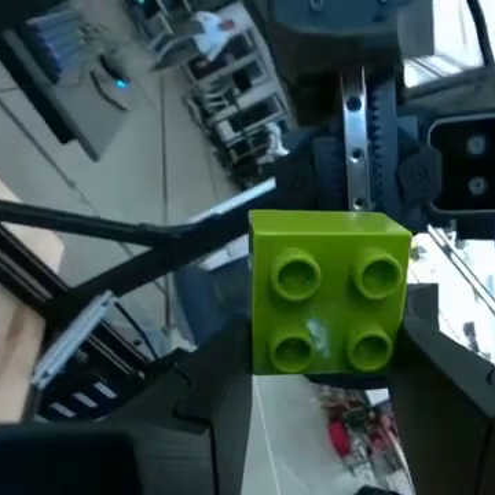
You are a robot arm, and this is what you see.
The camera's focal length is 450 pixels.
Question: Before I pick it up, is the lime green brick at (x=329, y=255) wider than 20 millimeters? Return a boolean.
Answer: True

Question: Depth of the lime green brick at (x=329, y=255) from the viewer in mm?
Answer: Roughly 89 millimeters

